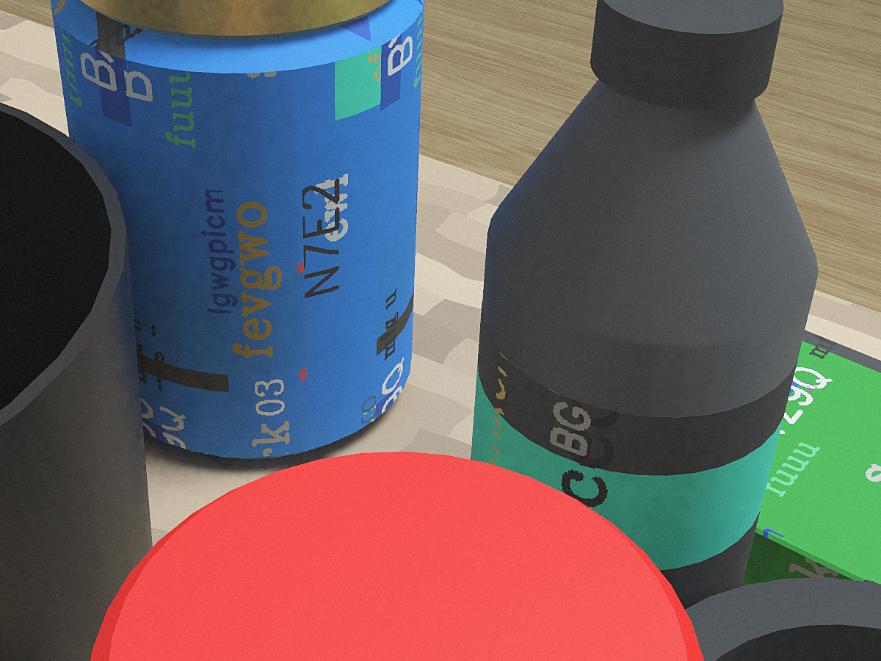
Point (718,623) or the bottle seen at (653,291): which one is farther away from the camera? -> point (718,623)
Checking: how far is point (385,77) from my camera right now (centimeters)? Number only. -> 30.9
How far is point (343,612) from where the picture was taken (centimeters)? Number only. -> 12.5
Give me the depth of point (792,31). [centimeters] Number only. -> 279.1
